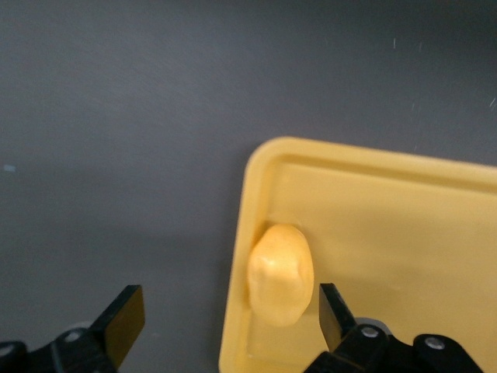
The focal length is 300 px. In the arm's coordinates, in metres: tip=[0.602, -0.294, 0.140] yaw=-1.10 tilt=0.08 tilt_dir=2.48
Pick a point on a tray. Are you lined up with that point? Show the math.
Tray: at (399, 227)
Going straight down, the gripper lands at: (248, 240)
Error right in the picture: about 0.149 m
Error up in the picture: about 0.005 m
Picture right, in the arm's axes = (cos(yaw), sin(yaw)) = (cos(-1.10), sin(-1.10)) = (0.454, -0.891)
Picture up, in the arm's axes = (-sin(yaw), cos(yaw)) = (0.891, 0.454)
Move = error right * picture right + error up * picture up = 0.149 * (0.454, -0.891) + 0.005 * (0.891, 0.454) = (0.072, -0.130) m
Target = tip + move = (0.602, -0.294) + (0.072, -0.130) = (0.674, -0.424) m
Length of the move = sqrt(0.072^2 + (-0.130)^2) = 0.149 m
Lined up (within 0.02 m)? 0.149 >= 0.02, so no
